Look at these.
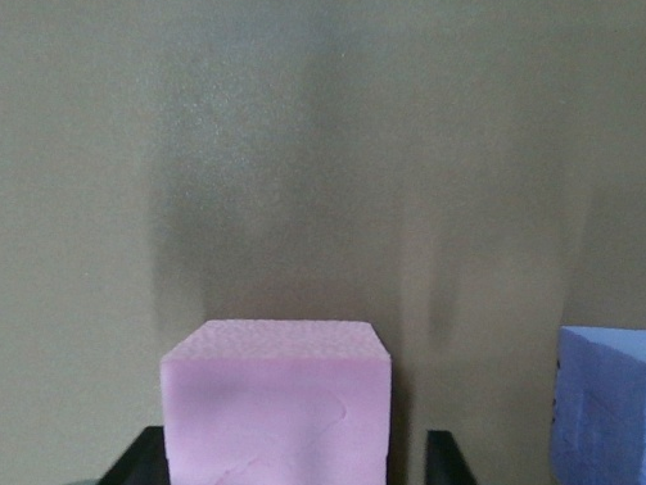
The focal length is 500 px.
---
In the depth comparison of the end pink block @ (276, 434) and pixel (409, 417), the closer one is the end pink block @ (276, 434).
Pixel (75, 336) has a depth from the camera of 0.185 metres.
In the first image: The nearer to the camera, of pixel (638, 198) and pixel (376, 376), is pixel (376, 376).
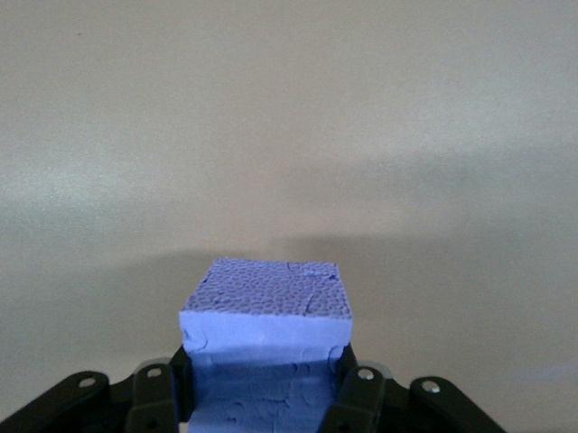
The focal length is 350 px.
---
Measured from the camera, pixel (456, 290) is 0.275 metres away.
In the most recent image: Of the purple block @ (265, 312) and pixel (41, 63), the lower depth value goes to the purple block @ (265, 312).
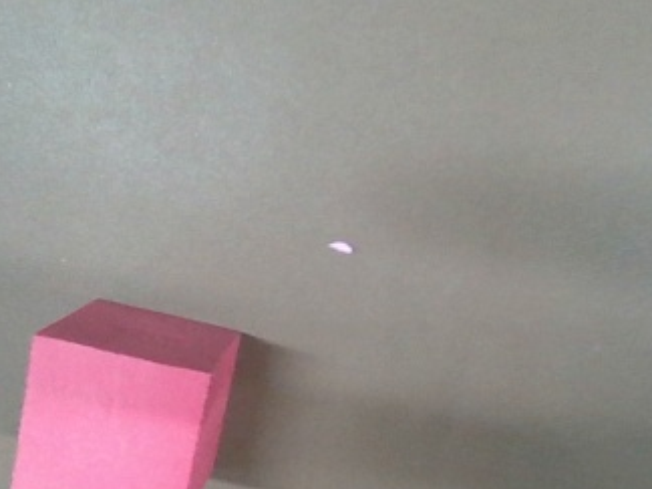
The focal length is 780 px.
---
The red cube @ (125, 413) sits 0.254 metres from the camera.
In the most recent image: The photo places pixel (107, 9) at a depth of 0.298 metres.
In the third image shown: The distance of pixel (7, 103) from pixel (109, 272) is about 0.073 metres.
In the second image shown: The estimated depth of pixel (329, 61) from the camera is 0.248 metres.
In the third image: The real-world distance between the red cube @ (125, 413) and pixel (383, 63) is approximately 0.154 metres.
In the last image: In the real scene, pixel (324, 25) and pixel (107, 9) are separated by 0.080 metres, point to point.
